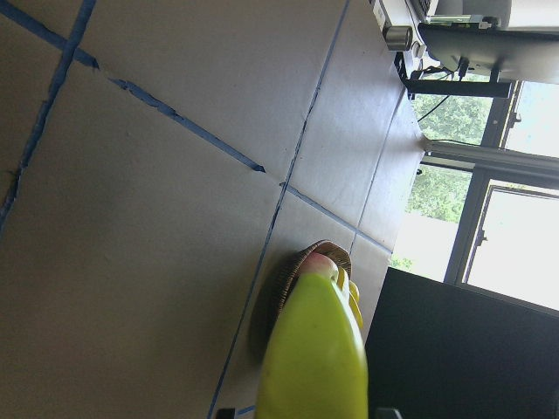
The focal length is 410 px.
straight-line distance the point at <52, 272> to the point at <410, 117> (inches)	41.6
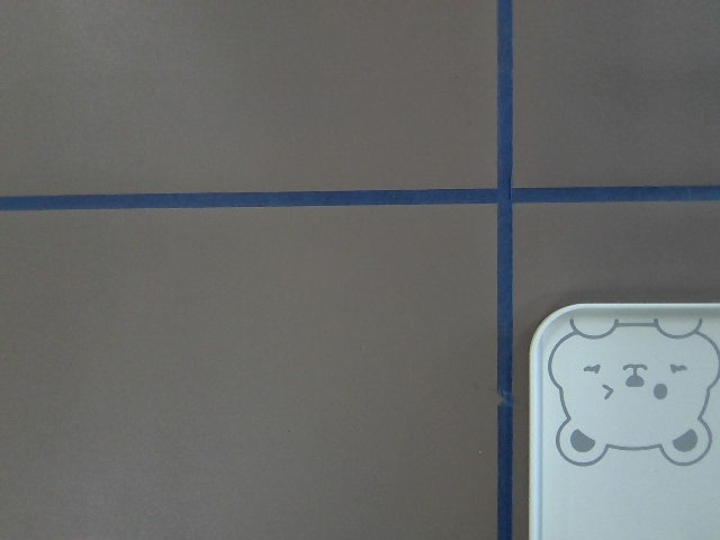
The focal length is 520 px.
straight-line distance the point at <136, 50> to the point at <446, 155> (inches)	8.8
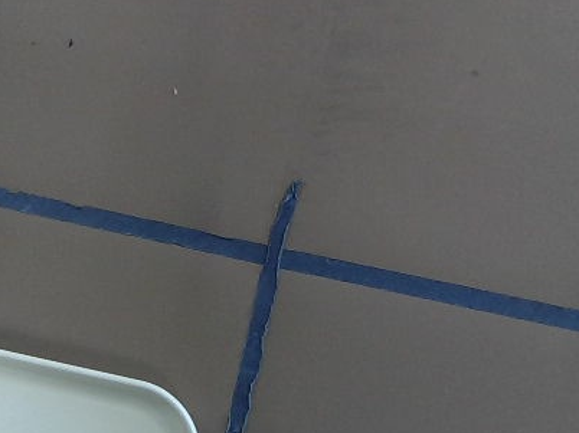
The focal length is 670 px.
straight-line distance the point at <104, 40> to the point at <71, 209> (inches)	3.5
